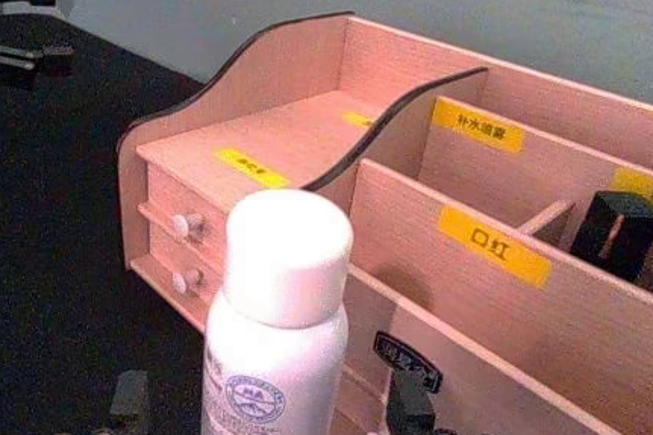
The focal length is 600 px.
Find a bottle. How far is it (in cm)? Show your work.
Location: (270, 370)
Opposite edges: (203, 352), (342, 358)
Apparent span = √((342 − 203)² + (358 − 352)²) = 139 px
Physical span ≈ 4.1 cm
Distance from the camera = focal length × physical span / apparent span = 600 × 4.1 / 139 = 17.7 cm
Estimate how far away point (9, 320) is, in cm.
32.8
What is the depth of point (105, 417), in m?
0.278
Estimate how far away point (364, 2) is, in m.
0.494
